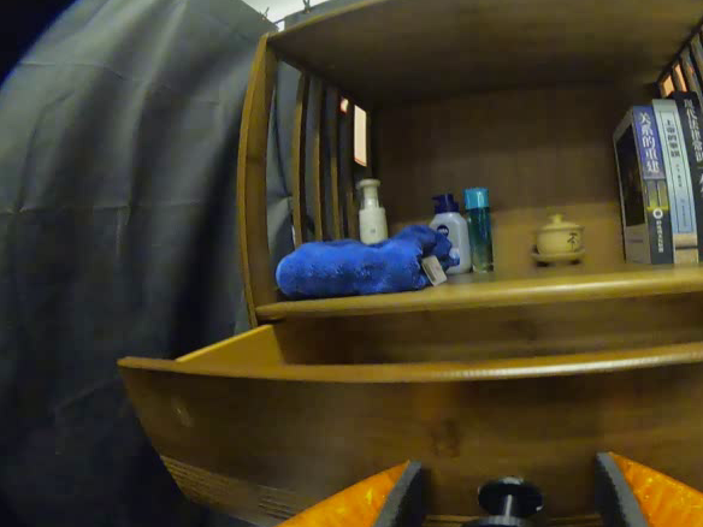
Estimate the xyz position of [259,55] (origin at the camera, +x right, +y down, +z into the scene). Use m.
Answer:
(-0.157, -0.311, 0.452)

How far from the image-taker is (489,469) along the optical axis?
138 mm

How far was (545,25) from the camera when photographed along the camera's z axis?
40.8 centimetres

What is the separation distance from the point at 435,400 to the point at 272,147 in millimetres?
1377

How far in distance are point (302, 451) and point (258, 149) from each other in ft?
1.269

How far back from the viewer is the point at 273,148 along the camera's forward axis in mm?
1368

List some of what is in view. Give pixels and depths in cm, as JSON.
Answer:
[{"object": "countertop", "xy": [571, 284], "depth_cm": 28.8}, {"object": "blue folded cloth", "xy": [360, 267], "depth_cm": 40.8}, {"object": "teal bottle", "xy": [478, 228], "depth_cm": 59.0}, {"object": "small lidded pot", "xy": [557, 240], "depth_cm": 52.2}, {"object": "wooden drawer", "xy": [547, 425], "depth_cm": 12.7}, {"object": "white pump bottle", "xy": [373, 212], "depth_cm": 66.0}]

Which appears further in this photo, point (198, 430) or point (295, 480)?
point (198, 430)

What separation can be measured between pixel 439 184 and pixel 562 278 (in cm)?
40.6

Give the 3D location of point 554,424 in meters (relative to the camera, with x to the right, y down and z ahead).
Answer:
(0.075, 0.072, 0.126)

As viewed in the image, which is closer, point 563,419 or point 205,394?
point 563,419

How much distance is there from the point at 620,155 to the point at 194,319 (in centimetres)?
111.1

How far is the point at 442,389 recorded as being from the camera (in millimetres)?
145

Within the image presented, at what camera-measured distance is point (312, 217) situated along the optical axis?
58.1cm

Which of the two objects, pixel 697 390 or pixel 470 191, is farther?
pixel 470 191

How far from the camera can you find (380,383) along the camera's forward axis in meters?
0.157

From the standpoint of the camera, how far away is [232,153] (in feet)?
4.170

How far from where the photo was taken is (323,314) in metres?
0.394
